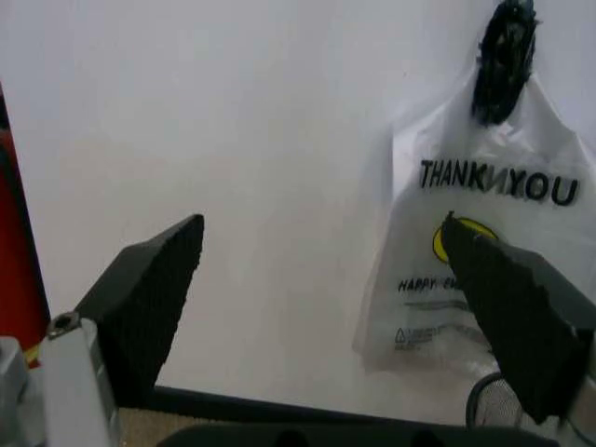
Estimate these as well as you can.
Question: please estimate depth for the bag near <424, 219>
Measure in cm. Round it.
Answer: 44 centimetres.

Question: Distance, the bag near <424, 219> to pixel <57, 124>? Measure in cm. Round it.
Answer: 61 centimetres.

Question: How far is pixel <580, 204> from where the picture was taken? Measure in cm. Round it.
Answer: 41 centimetres.

Question: Taking depth into account, what's the distance between pixel <341, 173> and pixel <460, 365>? Measure in cm. Round it.
Answer: 33 centimetres.

Question: Less than 100 centimetres from the camera: is that where pixel <57, 124> is? (yes/no)
Answer: Yes.

Question: How far into the scene is pixel <372, 67>, counting from the camera? Measure in cm. Round it.
Answer: 45 centimetres.

Question: Estimate depth: pixel <460, 365>. Measure in cm. Round it.
Answer: 53 centimetres.

